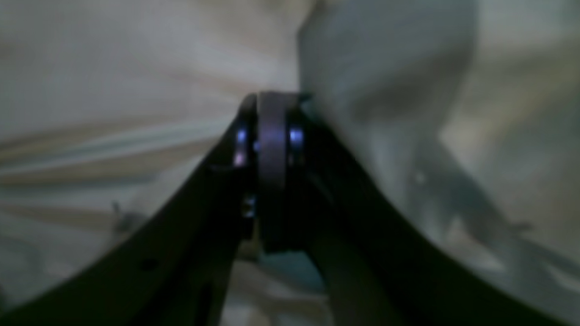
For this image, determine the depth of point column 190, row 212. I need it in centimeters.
It's roughly 6.9 cm from the lens.
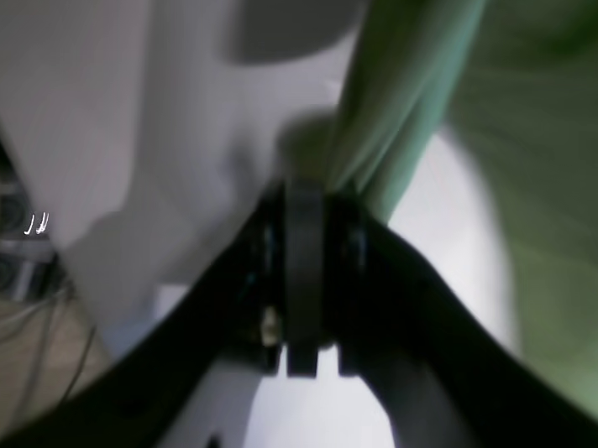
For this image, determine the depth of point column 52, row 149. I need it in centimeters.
It's roughly 31.7 cm from the lens.
